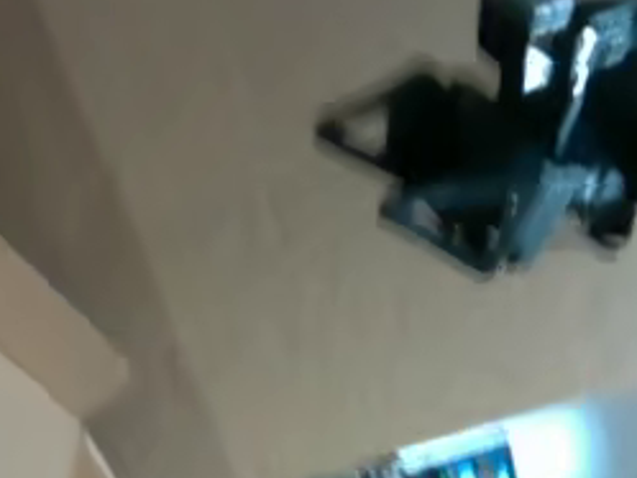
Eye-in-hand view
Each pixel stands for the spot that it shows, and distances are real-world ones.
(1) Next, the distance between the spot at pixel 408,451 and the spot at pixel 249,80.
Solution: 0.522 m.
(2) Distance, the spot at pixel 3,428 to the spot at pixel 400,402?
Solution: 0.798 m.
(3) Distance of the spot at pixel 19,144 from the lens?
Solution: 0.711 m.
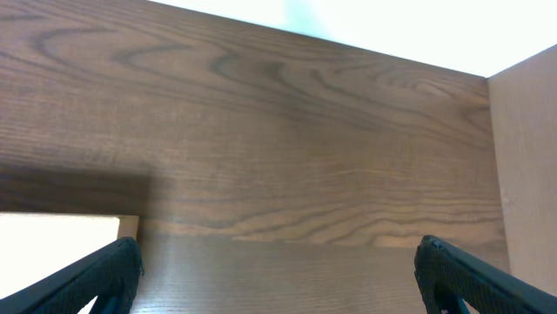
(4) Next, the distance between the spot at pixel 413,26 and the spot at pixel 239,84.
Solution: 0.303 m.
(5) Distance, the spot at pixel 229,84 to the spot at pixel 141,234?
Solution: 0.251 m.
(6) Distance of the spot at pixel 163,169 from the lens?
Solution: 0.395 m.
